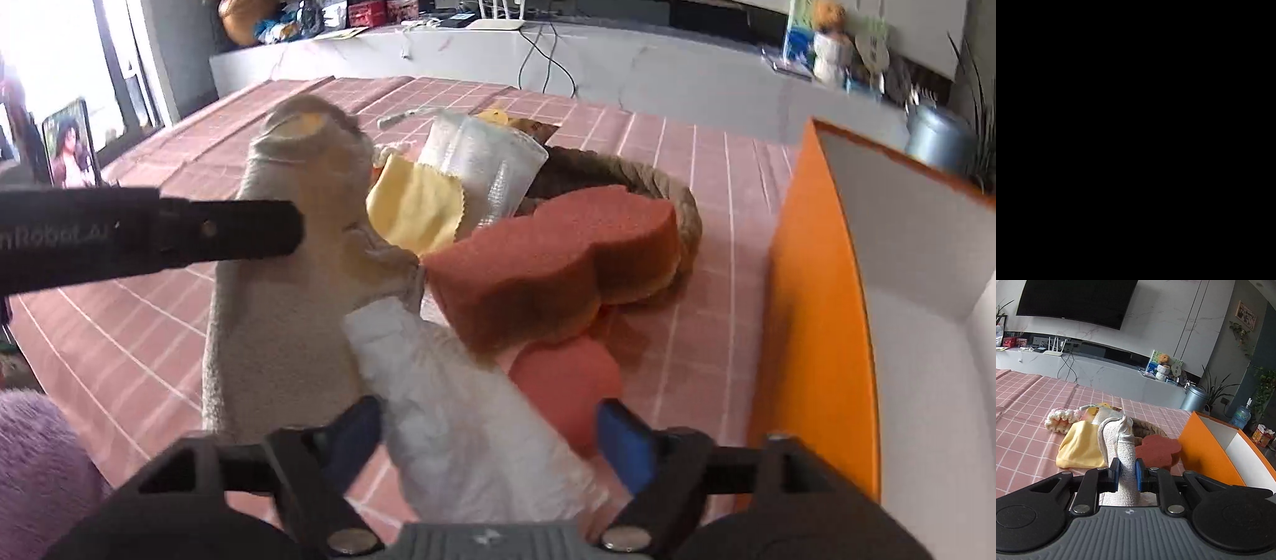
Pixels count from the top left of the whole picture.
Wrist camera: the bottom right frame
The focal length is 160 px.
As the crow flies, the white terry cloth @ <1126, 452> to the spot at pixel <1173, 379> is 1.76 m.
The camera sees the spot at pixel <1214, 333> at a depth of 1.62 m.
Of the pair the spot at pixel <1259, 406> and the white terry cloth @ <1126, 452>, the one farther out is the spot at pixel <1259, 406>.
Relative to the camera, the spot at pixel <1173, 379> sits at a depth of 1.76 m.
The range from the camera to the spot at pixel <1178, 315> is 1.48 m.
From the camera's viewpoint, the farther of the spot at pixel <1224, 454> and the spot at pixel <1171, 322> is the spot at pixel <1171, 322>.
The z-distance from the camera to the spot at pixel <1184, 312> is 1.46 m.
